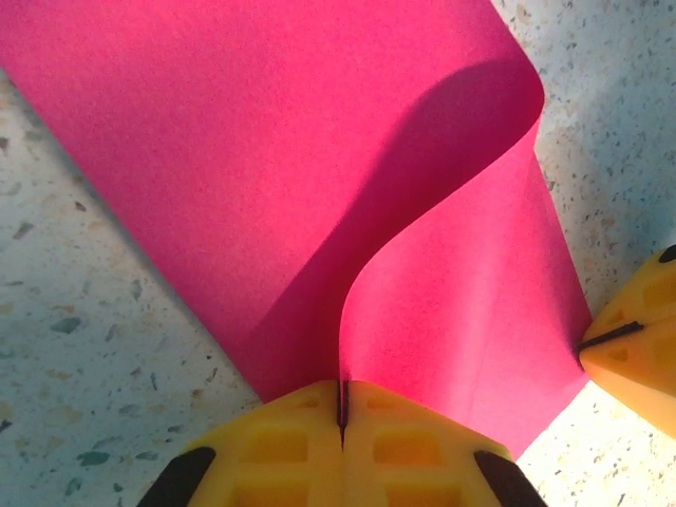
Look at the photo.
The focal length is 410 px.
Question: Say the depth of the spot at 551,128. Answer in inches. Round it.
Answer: 5 in

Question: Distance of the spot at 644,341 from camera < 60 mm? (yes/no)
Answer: no

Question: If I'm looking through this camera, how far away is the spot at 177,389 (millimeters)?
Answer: 82 mm

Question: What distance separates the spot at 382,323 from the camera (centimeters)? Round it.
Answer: 10 cm

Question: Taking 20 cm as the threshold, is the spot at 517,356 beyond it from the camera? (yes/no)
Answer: no

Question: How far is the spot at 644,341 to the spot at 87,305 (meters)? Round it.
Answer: 0.14 m

